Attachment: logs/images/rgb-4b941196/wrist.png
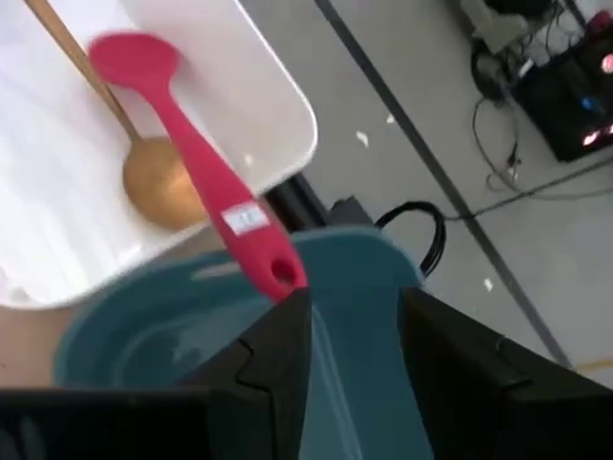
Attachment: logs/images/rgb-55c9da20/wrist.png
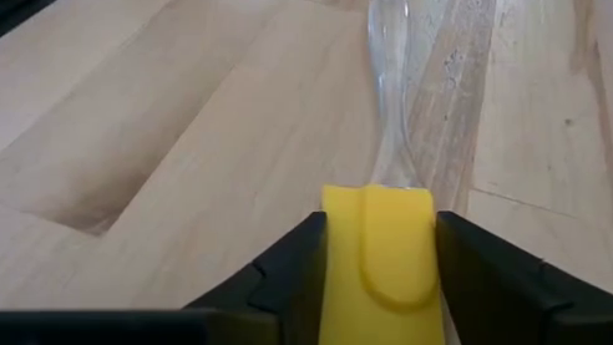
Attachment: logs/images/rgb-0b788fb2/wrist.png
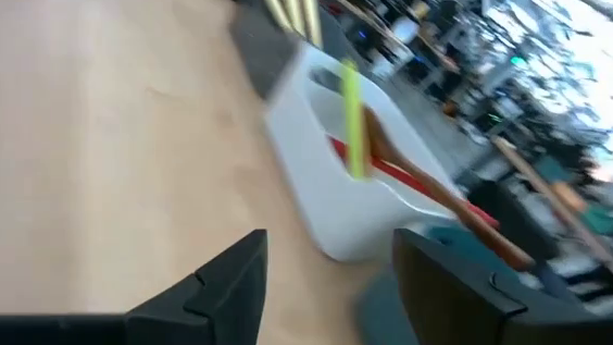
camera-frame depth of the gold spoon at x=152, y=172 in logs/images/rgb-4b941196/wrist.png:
0.20 m
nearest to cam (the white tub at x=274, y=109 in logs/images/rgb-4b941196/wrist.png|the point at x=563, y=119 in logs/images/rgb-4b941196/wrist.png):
The white tub at x=274, y=109 in logs/images/rgb-4b941196/wrist.png
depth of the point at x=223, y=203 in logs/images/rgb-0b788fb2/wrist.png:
0.25 m
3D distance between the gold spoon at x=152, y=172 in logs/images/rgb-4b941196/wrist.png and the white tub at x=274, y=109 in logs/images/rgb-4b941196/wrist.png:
0.06 m
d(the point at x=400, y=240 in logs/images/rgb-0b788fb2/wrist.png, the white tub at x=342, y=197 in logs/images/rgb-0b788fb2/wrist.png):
0.16 m
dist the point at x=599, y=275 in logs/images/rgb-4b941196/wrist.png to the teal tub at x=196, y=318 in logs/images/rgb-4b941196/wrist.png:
2.17 m
